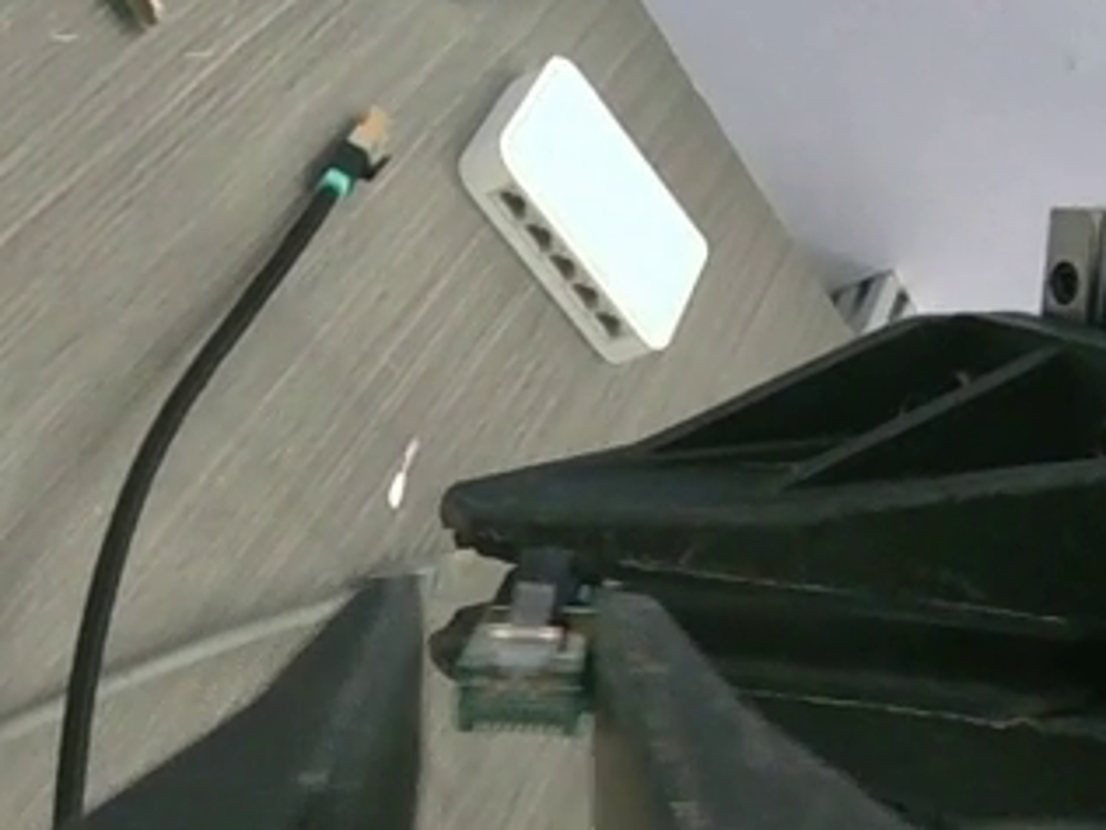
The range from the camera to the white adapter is 22.1 inches.
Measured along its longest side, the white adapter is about 4.4 inches.
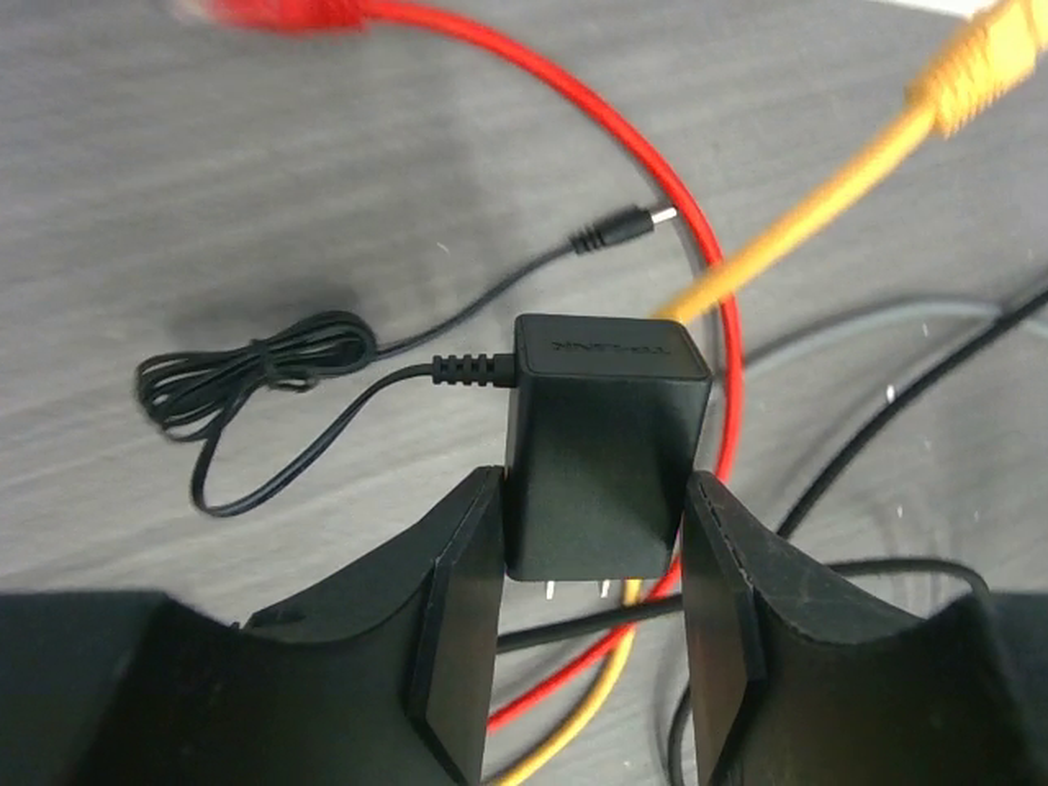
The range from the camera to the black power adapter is 4.8 inches.
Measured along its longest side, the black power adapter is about 2.0 inches.
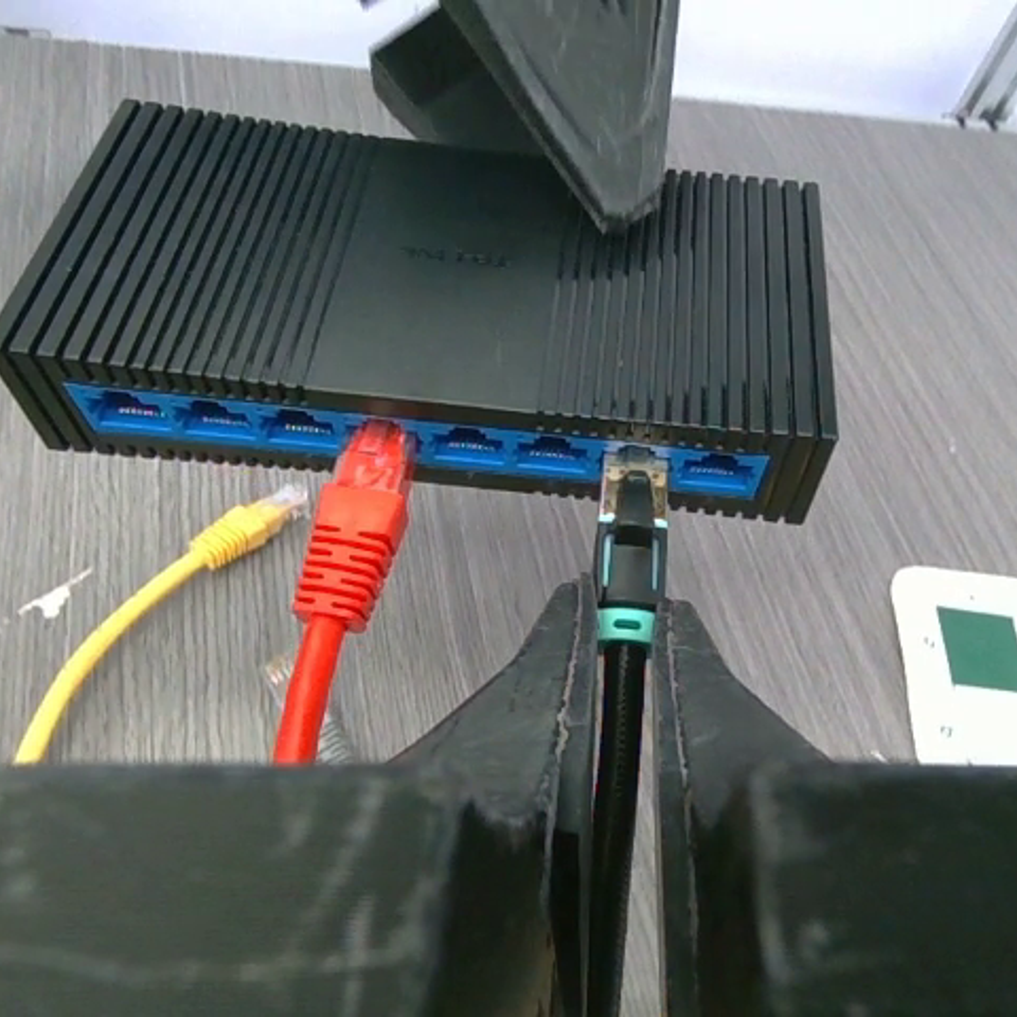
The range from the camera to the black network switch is 6.2 inches.
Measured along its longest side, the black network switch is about 5.3 inches.
